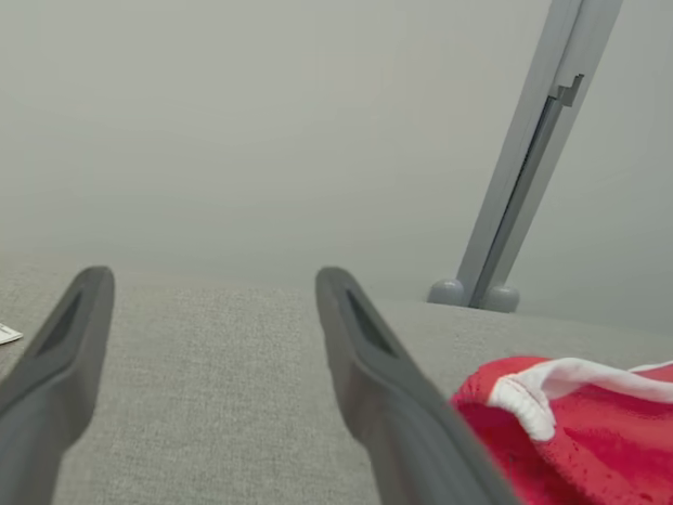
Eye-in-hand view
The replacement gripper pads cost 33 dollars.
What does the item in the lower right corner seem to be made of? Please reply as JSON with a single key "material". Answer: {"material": "fabric"}
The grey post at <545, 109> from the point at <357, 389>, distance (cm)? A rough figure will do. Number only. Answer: 62
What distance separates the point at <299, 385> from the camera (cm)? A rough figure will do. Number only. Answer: 28
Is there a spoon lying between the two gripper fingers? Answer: No, there is no spoon between the fingers.
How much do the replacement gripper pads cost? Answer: The replacement gripper pads cost 33 dollars.
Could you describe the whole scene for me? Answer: Two dark grey gripper fingers reach over a flat, grey, textured surface, with a red and white piece of cloth at the lower right. Behind the surface is a plain pale grey backdrop with a slanted grey metal-looking frame piece, and a bit of something white shows at the left edge.
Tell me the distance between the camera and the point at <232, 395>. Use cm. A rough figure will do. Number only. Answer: 26
